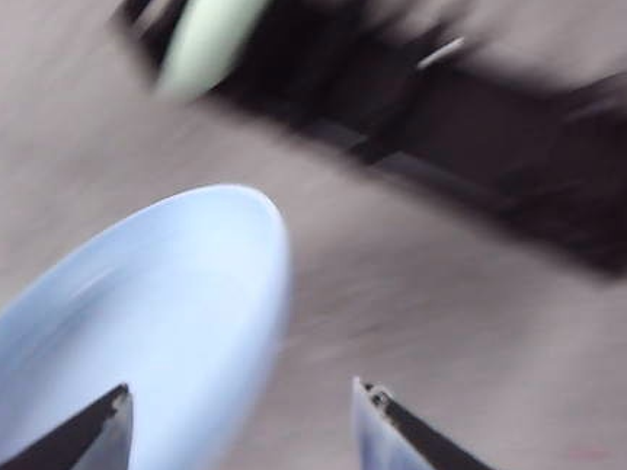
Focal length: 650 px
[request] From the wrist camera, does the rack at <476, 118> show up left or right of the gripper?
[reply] right
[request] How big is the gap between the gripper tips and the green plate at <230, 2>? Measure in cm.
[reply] 30.4 centimetres
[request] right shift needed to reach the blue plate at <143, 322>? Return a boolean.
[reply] false
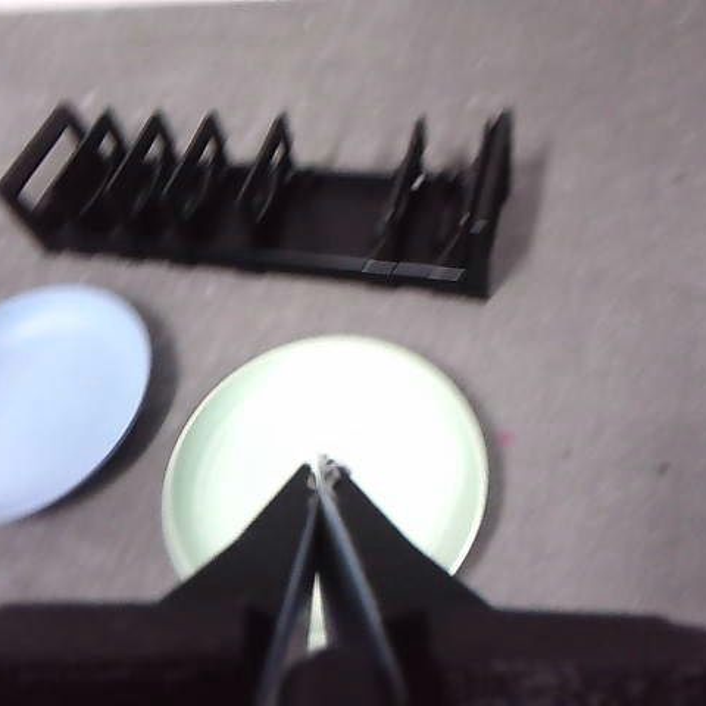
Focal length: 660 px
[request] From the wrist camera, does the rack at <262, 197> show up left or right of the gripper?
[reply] left
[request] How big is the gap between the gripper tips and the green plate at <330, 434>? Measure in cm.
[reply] 31.6 centimetres
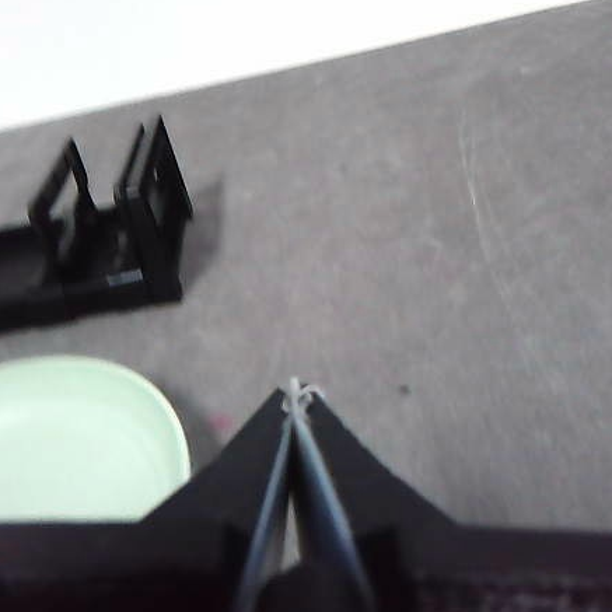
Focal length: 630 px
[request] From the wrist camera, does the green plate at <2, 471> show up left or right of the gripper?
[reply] left
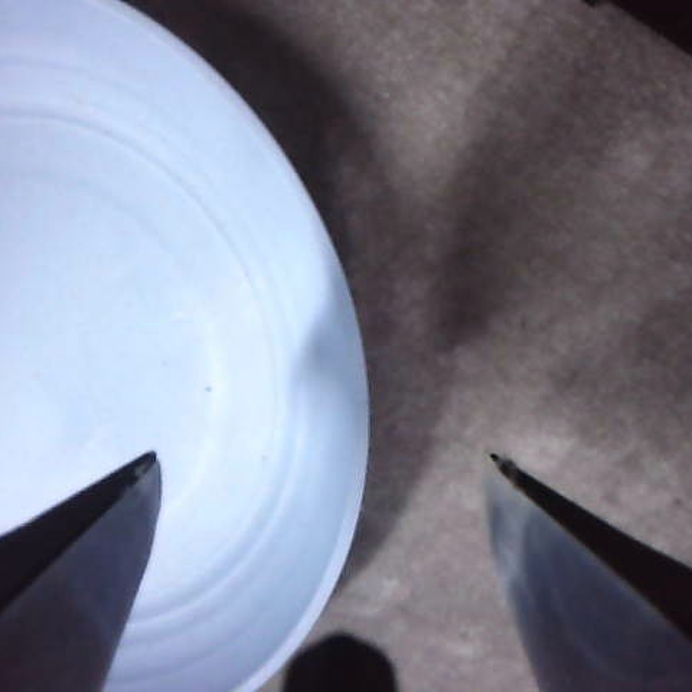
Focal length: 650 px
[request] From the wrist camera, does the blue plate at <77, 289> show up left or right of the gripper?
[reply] left
